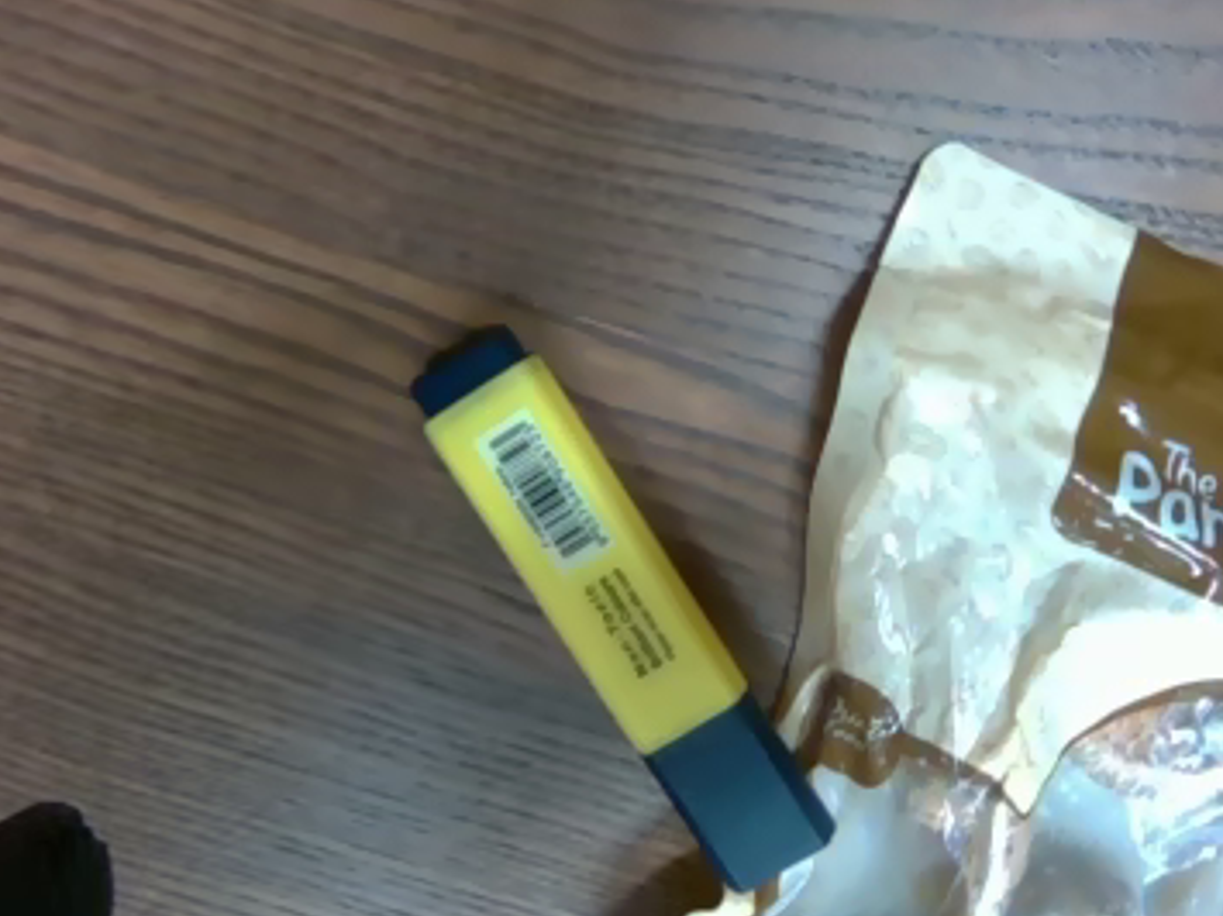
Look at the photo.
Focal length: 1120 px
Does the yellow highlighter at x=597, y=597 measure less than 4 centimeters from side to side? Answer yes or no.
yes
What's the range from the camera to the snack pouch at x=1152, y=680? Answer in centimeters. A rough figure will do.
20 centimeters
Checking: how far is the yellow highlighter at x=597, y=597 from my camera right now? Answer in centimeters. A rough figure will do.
21 centimeters
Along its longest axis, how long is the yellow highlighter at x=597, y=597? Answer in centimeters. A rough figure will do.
12 centimeters
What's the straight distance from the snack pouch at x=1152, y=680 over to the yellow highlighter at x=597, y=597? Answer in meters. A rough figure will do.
0.10 meters
